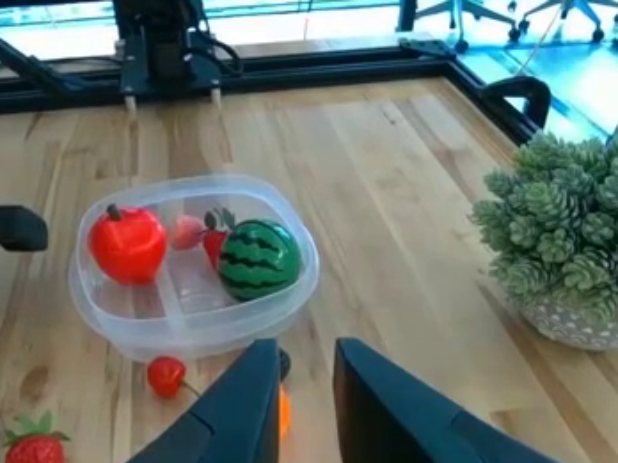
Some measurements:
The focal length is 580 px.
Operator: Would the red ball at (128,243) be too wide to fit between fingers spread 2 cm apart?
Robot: yes
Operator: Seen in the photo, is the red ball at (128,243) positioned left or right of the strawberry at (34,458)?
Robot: right
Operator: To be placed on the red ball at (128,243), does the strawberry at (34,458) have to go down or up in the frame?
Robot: up
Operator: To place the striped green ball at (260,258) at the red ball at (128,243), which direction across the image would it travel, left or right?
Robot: left
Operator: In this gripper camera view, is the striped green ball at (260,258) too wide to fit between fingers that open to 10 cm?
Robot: no
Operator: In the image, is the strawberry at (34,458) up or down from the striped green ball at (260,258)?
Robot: down
